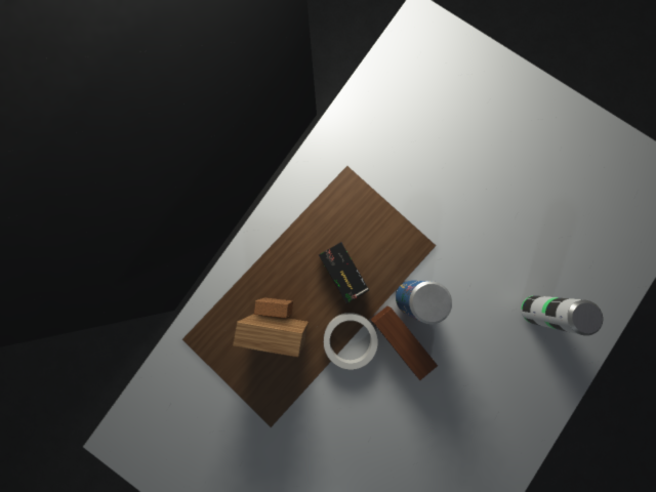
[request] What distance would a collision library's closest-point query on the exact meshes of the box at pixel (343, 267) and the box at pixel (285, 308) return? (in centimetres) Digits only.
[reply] 8
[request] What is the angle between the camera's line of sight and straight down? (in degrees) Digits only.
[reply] 5
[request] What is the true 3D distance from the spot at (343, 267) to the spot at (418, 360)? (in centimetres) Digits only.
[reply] 21
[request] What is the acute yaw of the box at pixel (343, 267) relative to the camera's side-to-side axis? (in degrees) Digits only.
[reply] 60
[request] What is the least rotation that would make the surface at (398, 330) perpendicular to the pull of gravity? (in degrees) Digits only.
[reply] 0
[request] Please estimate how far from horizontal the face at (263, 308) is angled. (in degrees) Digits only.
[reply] 1
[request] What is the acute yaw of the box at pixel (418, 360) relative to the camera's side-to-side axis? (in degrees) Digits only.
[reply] 51
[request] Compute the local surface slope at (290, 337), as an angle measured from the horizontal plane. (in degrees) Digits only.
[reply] 1
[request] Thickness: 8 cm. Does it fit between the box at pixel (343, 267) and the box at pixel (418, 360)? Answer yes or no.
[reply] no
